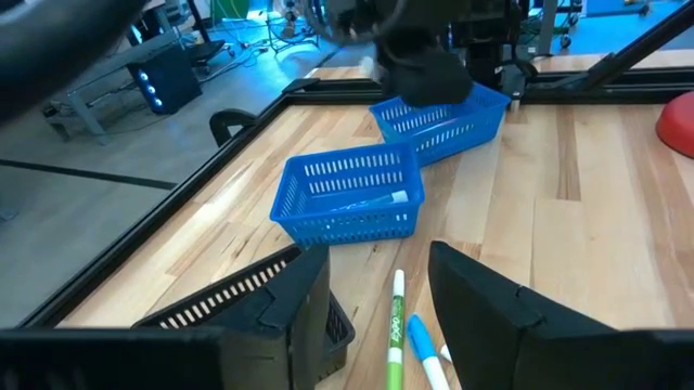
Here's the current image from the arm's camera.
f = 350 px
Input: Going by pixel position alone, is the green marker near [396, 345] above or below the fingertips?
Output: Below
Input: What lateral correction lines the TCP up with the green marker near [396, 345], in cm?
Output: Right 2.6 cm
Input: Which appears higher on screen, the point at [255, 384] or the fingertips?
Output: The fingertips
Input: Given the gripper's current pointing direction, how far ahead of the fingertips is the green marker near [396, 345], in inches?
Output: About 4.7 in
